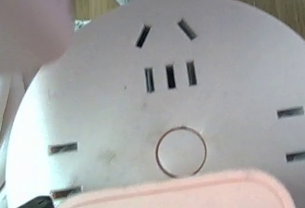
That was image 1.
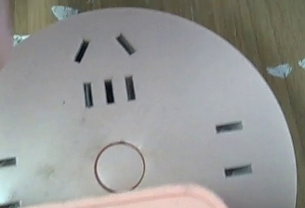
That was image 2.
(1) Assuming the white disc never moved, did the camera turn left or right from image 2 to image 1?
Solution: Left
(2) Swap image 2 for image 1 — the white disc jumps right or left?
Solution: Right
